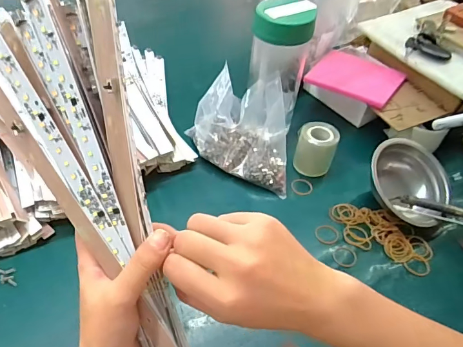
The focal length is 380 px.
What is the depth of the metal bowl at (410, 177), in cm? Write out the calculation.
Edge pixels: (410, 139), (410, 224)
Real size ≈ 12.1 cm
Size in the image = 224 - 139 = 85 px
Depth = focal length × real size / size in the image = 380 × 12.1 / 85 = 54.1 cm
